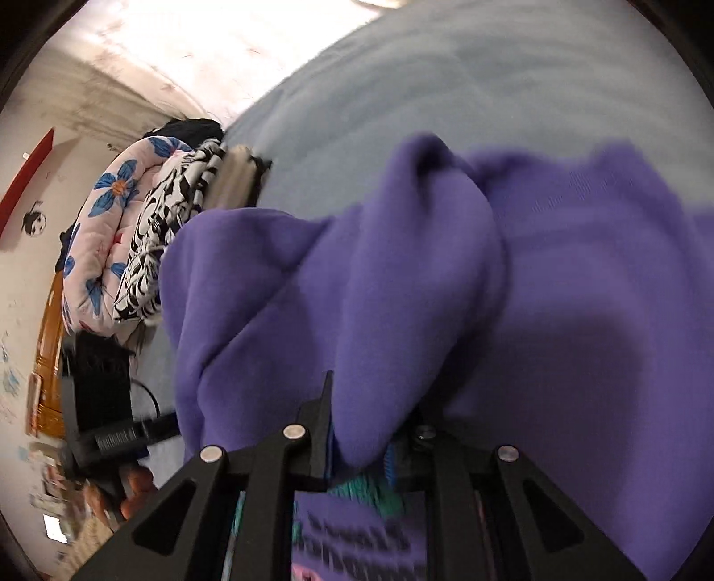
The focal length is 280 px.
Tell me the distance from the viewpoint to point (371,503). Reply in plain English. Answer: I'd estimate 12.0 cm.
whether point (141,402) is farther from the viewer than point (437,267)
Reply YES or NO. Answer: YES
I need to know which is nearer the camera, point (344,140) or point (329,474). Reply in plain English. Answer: Point (329,474) is in front.
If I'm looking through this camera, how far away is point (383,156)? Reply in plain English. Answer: 23.3 cm or so.
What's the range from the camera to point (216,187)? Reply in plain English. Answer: Close to 32.9 cm.
